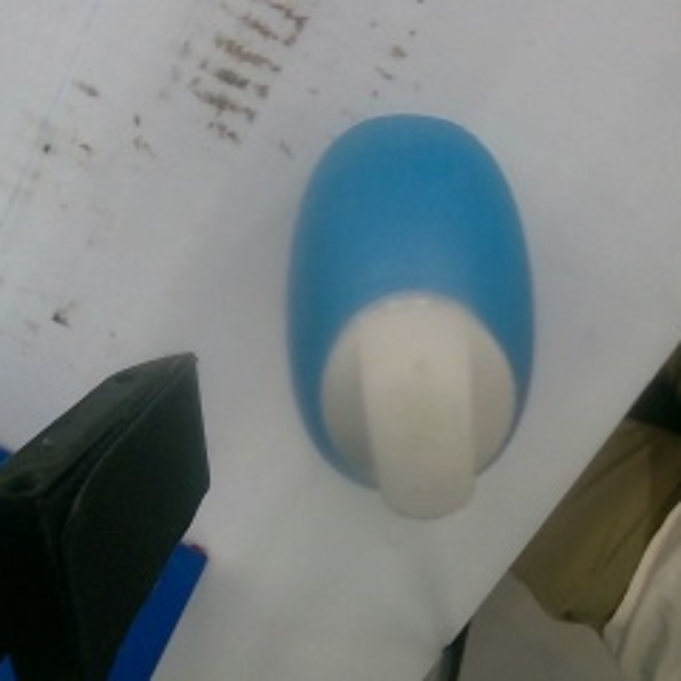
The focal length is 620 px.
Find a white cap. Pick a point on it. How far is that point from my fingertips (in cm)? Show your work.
Where the fingertips would meet: pixel (456, 382), depth ≈ 11.4 cm
White cap: pixel (418, 392), depth ≈ 9.4 cm
Ahead = object depth - fingertip depth = 9.4 - 11.4 = -2.0 cm
Right of the fingertips ≈ -0.7 cm
Down from the fingertips ≈ 0.0 cm
Distance = √(ahead² + right² + down²) = √((-2.0)² + (-0.7)² + 0.0²) = 2.1 cm
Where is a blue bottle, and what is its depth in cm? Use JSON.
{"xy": [410, 299], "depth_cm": 10.5}
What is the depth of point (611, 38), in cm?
26.3
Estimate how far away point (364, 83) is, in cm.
26.5
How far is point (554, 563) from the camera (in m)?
0.48
